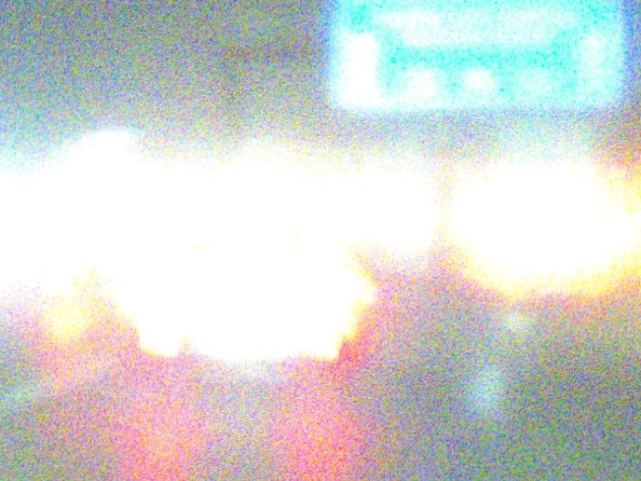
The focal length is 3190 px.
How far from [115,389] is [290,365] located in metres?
1.34

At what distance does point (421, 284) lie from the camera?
24208mm

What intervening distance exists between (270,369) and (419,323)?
1190mm

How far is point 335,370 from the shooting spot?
2428cm

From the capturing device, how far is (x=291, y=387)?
24.3m

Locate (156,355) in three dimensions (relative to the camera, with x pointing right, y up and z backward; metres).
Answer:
(-1.24, -0.87, -24.39)

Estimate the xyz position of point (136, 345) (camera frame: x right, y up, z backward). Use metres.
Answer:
(-1.39, -0.79, -24.35)

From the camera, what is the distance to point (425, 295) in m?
24.4

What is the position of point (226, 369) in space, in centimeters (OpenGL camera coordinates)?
(-71, -97, -2432)

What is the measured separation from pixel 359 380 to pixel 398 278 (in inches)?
32.6

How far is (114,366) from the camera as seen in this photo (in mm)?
24173

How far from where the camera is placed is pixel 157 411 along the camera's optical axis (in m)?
24.3

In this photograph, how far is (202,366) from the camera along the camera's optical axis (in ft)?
80.0

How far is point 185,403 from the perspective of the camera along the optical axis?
958 inches

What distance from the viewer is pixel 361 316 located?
24.4m
